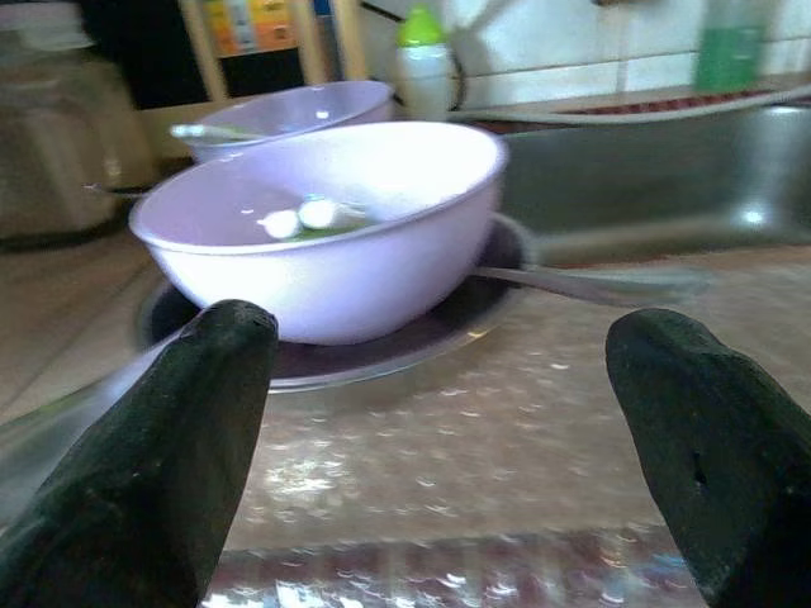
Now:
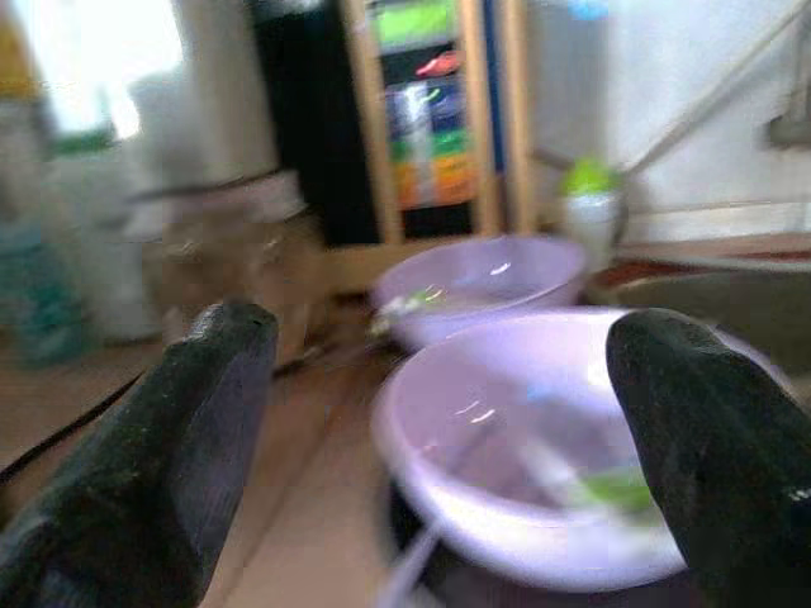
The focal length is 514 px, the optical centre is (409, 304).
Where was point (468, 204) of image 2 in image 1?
[295, 53]
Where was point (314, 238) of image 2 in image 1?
[117, 87]
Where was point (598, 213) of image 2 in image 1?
[433, 67]
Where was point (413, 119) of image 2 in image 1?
out of view
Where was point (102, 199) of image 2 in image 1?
out of view
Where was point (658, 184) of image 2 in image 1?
[496, 43]
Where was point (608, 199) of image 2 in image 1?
[442, 52]
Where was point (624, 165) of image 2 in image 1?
[461, 21]
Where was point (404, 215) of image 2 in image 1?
[223, 64]
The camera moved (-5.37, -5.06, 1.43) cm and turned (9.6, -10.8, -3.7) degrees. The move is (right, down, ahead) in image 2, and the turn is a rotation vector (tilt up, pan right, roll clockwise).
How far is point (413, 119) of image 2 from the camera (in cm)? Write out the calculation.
In image 1: out of view, so can't triangulate
Depth by eye: about 42.9 cm
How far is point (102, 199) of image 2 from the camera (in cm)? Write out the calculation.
In image 1: out of view, so can't triangulate
Depth by eye: about 45.5 cm
